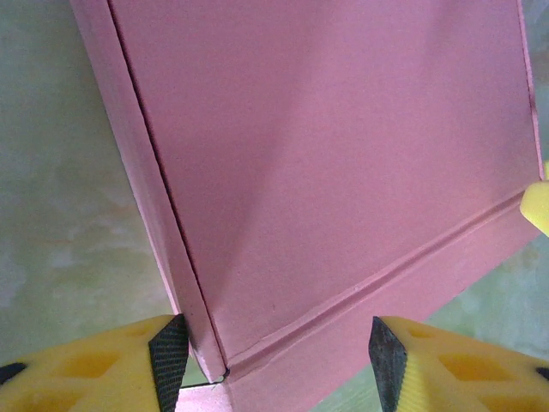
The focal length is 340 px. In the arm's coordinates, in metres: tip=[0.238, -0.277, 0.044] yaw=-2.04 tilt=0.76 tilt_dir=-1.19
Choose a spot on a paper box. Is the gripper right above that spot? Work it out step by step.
Paper box: at (330, 156)
Spot straight below the gripper: (268, 306)
Error right in the picture ~ 0.022 m
Error up in the picture ~ 0.046 m
Picture right, in the arm's axes = (cos(yaw), sin(yaw)) = (cos(-2.04), sin(-2.04)) = (-0.452, -0.892)
Picture up, in the arm's axes = (-sin(yaw), cos(yaw)) = (0.892, -0.452)
Move = error right * picture right + error up * picture up = 0.022 * (-0.452, -0.892) + 0.046 * (0.892, -0.452) = (0.031, -0.040) m
Target = tip + move = (0.238, -0.277) + (0.031, -0.040) = (0.269, -0.317) m
Length of the move = sqrt(0.031**2 + (-0.040)**2) = 0.051 m
Lined up (within 0.02 m)? 0.051 >= 0.02, so no
